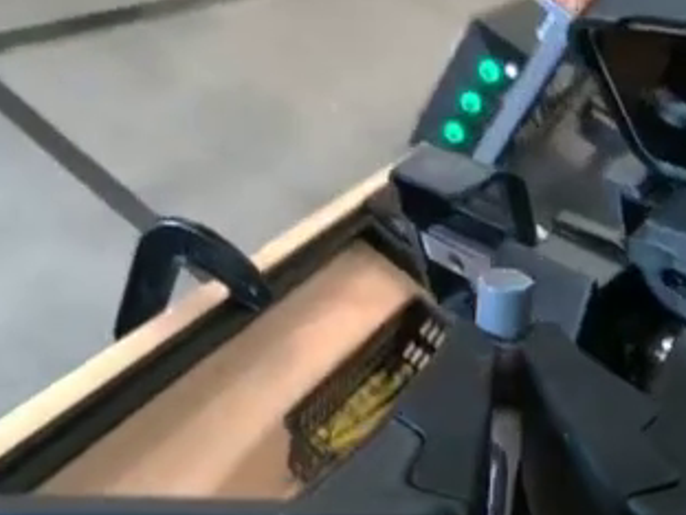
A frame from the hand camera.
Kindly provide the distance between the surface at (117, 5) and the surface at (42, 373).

140.4 cm

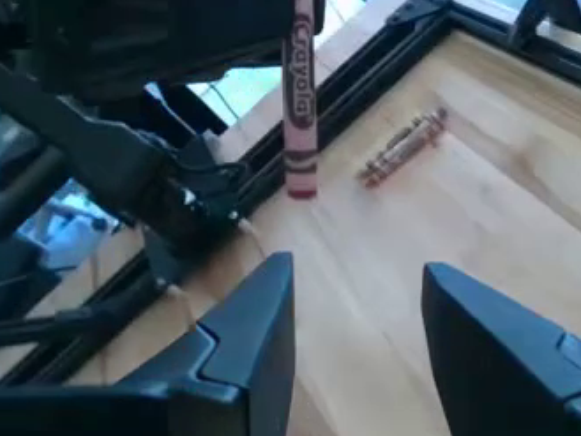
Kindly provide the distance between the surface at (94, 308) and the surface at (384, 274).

35.7 cm

